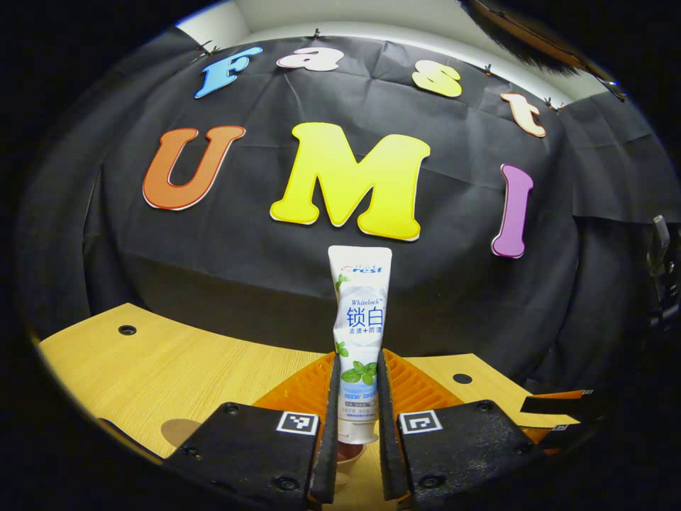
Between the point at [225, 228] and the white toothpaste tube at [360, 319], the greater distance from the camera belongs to the point at [225, 228].
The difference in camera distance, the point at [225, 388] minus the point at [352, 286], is 18.8 centimetres.
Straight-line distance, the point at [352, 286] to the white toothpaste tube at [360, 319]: 2.3 centimetres.
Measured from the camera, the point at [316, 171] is 48.6 centimetres away.
